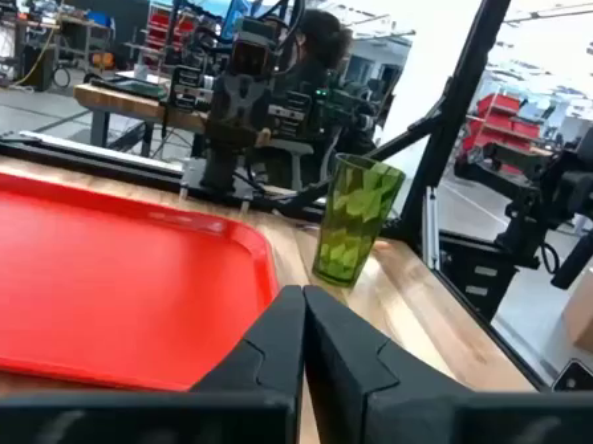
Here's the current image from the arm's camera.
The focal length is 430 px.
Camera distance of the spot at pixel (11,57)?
Roughly 4.938 meters
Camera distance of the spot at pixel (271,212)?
Roughly 0.778 meters
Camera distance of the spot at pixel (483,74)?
Roughly 0.782 meters
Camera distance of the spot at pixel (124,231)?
Roughly 0.543 meters
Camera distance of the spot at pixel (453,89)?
Roughly 0.735 meters
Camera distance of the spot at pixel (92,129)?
Roughly 1.723 meters
